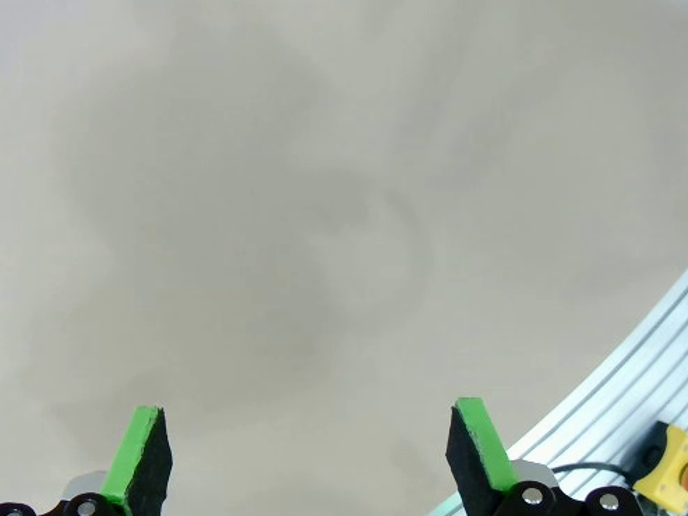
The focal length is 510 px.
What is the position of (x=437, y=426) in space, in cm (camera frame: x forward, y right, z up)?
(31.4, 6.2, -10.9)

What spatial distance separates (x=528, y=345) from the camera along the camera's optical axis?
310mm

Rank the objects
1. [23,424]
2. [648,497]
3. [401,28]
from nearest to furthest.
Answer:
[401,28] < [23,424] < [648,497]

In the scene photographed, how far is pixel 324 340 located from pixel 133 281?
12.5 cm

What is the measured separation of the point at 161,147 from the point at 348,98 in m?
0.115

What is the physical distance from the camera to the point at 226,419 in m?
0.308

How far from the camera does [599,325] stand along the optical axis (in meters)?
0.310

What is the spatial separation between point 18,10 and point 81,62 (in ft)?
0.242

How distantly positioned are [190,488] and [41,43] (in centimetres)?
32.2

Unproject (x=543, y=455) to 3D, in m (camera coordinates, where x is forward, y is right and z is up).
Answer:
(0.465, 0.207, -0.200)

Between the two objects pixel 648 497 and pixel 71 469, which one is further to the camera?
pixel 648 497

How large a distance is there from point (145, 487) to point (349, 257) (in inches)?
8.07

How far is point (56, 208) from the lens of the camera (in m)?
0.288

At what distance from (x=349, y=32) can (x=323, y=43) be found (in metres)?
0.017

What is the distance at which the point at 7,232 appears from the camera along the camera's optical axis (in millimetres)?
288

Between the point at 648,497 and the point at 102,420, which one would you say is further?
the point at 648,497

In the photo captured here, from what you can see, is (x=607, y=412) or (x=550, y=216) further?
(x=607, y=412)

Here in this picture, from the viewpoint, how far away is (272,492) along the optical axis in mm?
316

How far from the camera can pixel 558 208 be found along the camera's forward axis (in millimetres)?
300

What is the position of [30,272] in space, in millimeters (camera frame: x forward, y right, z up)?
(292, -208, -8)

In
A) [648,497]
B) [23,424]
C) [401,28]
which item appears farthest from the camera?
[648,497]

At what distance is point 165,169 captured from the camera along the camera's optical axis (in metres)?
0.288

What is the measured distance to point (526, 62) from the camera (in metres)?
0.288
